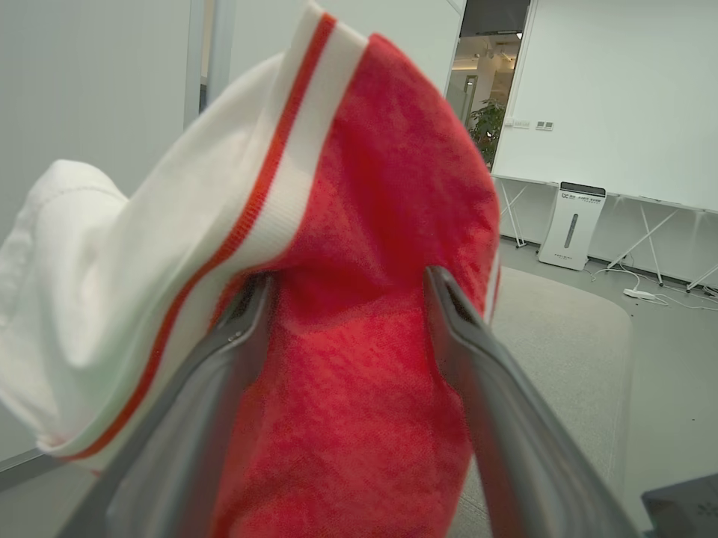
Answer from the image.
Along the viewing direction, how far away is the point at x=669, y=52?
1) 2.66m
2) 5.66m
1
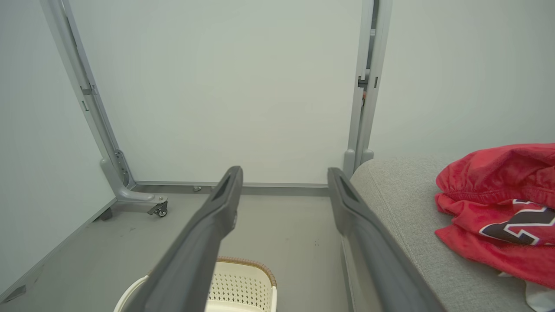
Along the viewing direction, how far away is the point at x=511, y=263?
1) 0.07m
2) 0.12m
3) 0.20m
3
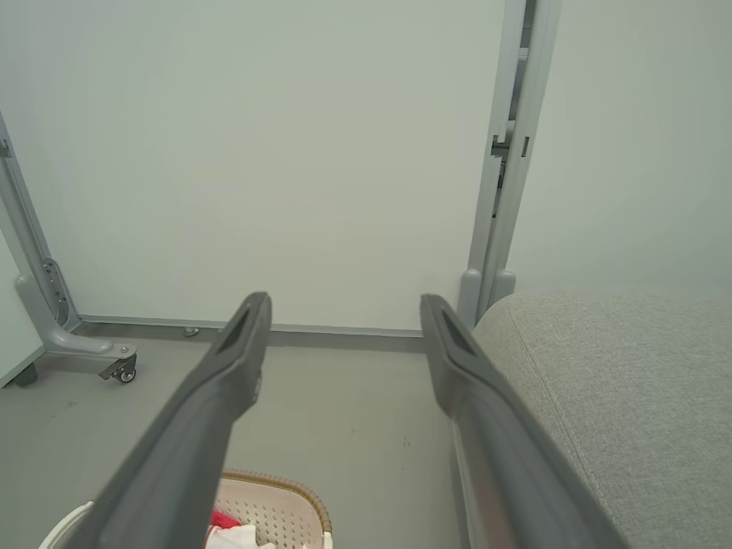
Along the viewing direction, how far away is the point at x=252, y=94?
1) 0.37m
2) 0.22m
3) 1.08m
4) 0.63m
4
